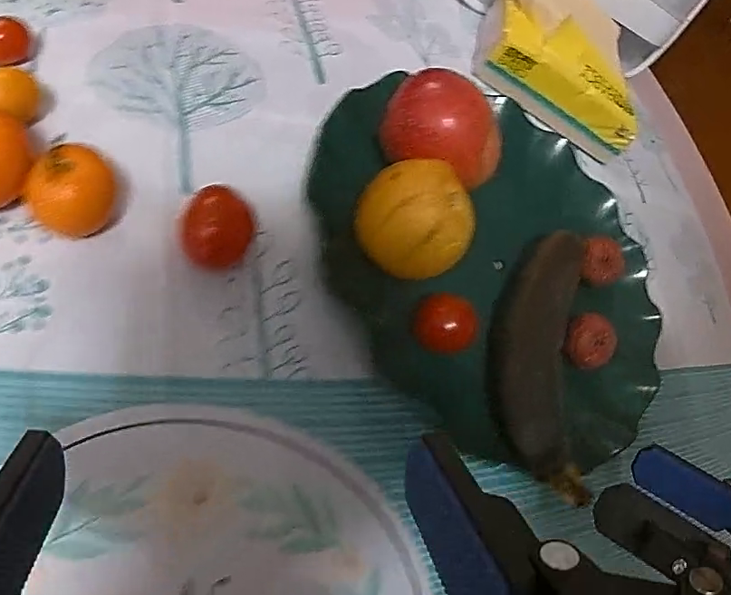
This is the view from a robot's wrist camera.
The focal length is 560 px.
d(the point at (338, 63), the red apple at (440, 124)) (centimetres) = 11.6
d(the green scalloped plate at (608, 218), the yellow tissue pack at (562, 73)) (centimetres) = 11.2
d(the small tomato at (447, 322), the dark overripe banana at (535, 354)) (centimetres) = 4.6
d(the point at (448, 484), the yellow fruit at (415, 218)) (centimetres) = 14.8
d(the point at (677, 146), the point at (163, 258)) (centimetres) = 57.7
